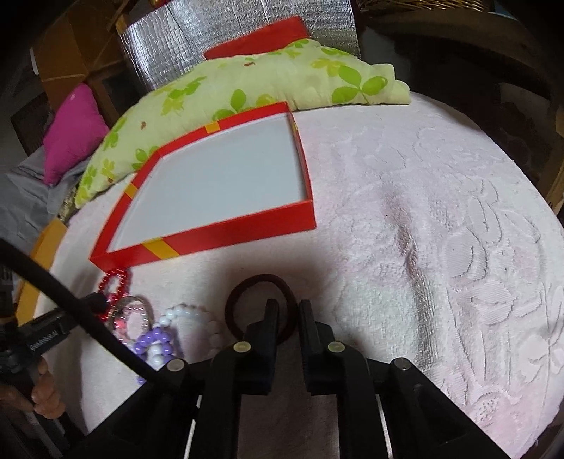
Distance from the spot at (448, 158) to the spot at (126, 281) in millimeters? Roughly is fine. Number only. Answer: 397
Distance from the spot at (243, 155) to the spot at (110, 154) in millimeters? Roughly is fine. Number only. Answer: 396
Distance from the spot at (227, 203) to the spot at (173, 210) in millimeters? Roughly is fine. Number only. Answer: 74
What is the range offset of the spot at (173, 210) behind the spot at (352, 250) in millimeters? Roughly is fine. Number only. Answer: 71
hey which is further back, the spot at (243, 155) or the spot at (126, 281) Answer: spot at (243, 155)
